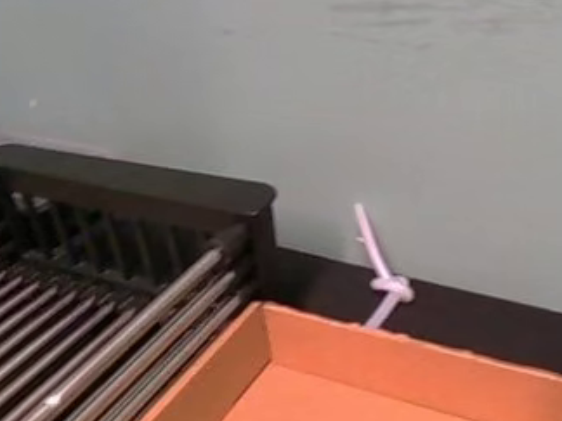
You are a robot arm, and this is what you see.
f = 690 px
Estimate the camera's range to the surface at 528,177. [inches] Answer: 14.2 inches
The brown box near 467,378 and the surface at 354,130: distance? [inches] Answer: 6.6 inches
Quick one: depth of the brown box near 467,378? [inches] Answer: 12.0 inches
